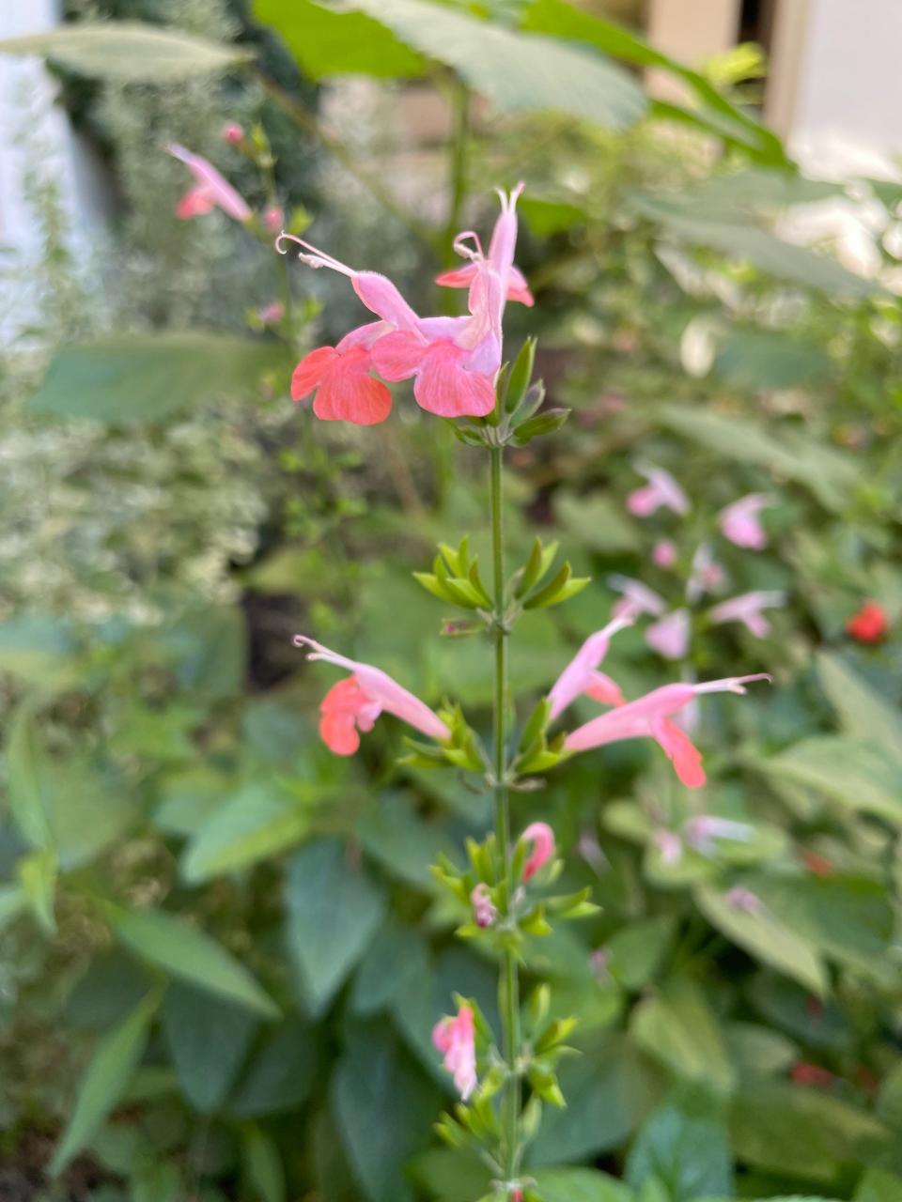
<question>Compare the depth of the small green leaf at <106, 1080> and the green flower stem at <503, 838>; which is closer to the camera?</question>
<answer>the green flower stem</answer>
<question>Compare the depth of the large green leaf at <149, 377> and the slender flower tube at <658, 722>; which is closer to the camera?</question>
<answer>the slender flower tube</answer>
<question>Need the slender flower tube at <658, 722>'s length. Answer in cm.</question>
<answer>roughly 3.2 cm</answer>
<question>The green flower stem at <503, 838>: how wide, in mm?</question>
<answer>roughly 2 mm</answer>
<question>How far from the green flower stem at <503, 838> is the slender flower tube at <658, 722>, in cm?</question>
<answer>roughly 2.7 cm</answer>
